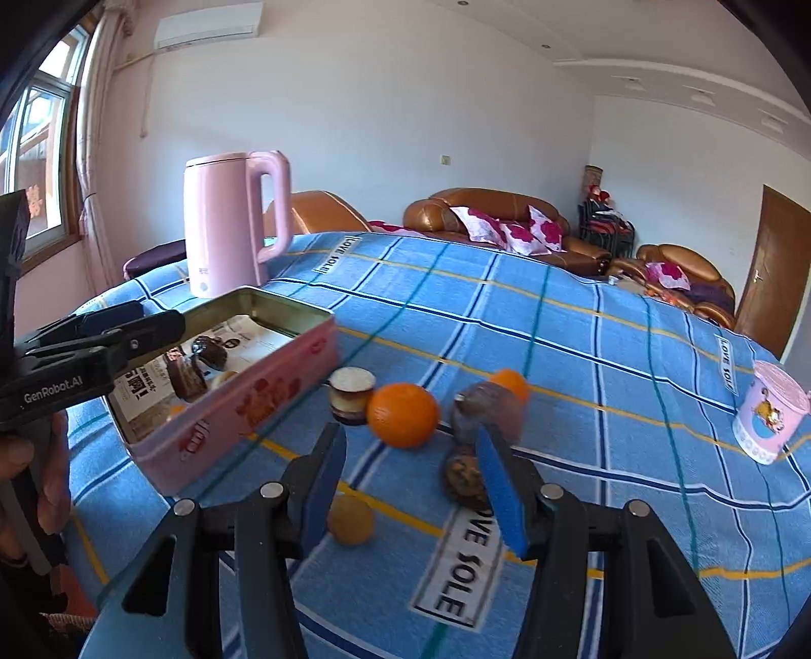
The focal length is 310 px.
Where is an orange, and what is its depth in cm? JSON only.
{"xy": [401, 412], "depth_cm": 18.7}
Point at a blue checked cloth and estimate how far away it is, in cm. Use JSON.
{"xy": [632, 408], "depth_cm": 23.4}
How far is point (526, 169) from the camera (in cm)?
286.4
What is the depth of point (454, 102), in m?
2.146
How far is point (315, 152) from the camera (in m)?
1.903
